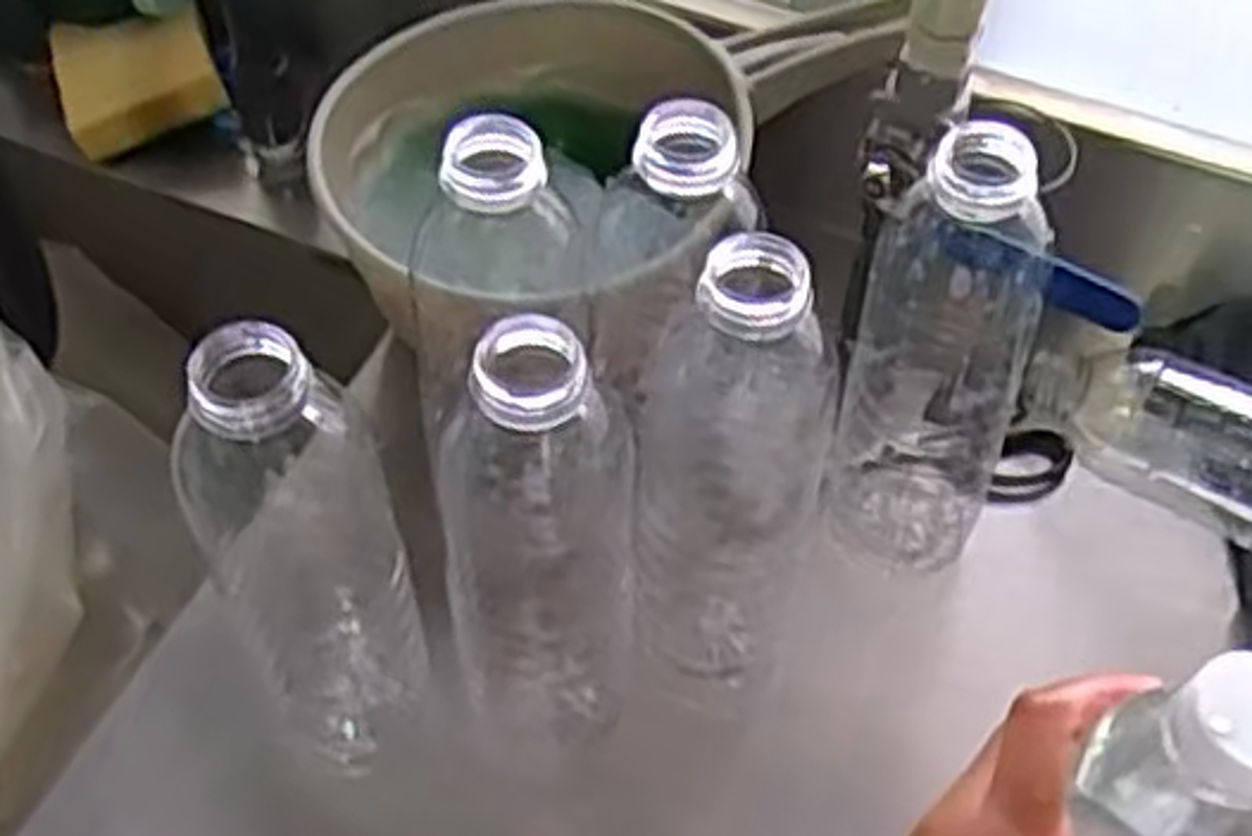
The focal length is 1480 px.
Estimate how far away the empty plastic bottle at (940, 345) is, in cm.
53.9
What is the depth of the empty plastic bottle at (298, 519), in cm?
48.5
